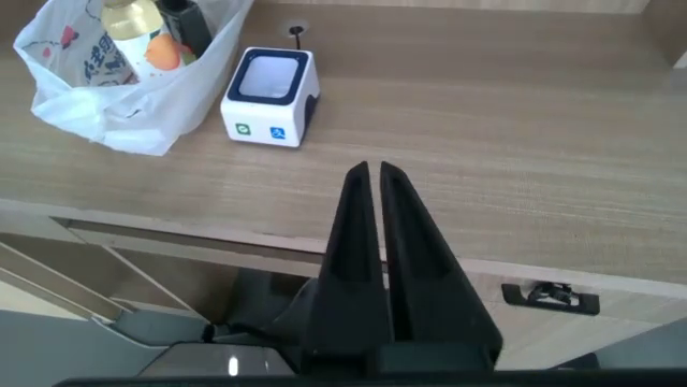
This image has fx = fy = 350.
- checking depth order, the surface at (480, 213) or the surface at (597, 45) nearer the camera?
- The surface at (480, 213)
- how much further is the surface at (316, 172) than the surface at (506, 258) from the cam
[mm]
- 64 mm
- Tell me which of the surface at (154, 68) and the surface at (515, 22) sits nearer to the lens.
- The surface at (154, 68)
